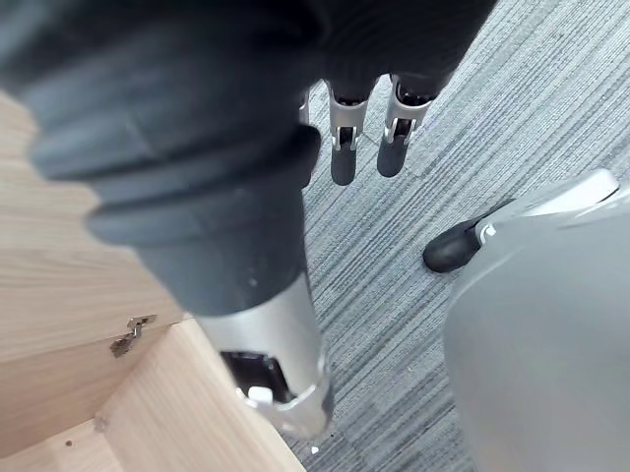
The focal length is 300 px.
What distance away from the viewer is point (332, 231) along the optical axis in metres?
0.635

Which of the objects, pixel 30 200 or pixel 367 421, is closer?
pixel 30 200

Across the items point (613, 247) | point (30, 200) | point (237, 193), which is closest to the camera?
point (237, 193)

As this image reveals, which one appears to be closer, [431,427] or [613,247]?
[613,247]

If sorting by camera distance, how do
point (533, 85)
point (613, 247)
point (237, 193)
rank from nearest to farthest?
1. point (237, 193)
2. point (613, 247)
3. point (533, 85)

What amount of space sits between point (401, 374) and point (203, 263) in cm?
59.5

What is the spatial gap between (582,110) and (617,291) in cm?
56.5

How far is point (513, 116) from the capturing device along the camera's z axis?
1.714ft

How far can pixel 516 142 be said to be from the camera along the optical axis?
1.704 ft

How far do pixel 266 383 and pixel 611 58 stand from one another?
0.732 meters

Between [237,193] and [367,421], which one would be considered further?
[367,421]

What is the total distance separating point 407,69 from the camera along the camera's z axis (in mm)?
73

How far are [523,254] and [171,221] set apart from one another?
17.9cm

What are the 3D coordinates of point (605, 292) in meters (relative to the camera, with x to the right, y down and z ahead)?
(0.115, 0.017, 0.112)

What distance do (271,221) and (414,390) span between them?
61.0 cm

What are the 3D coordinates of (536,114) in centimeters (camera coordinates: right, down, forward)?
(39.8, -22.7, 51.0)

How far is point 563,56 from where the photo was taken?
0.497 meters

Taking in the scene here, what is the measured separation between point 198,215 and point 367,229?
56.6 cm

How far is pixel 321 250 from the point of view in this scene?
25.25 inches

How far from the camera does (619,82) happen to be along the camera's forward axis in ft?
1.535

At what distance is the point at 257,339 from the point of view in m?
0.082

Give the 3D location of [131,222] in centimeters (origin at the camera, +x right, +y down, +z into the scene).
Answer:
(-3.8, -0.5, 6.5)

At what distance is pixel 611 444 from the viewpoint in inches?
3.34
